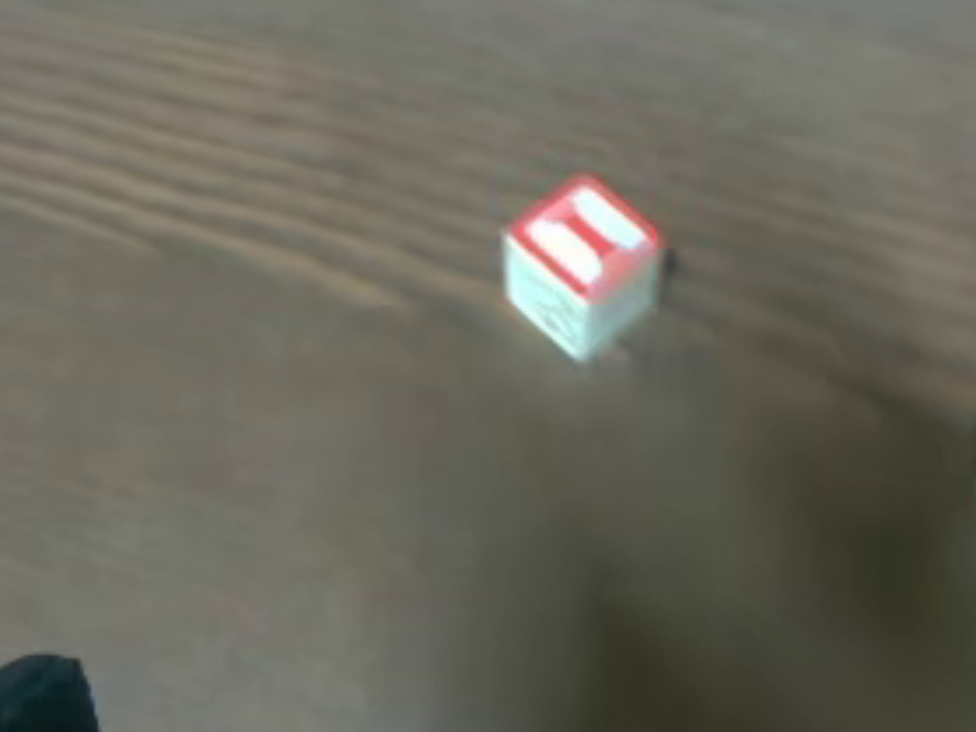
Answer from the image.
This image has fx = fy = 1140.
What's the camera's distance to the red-marked cube located at (582, 246)? A rough figure will do. Tell me briefly.
I'd say 11 inches.
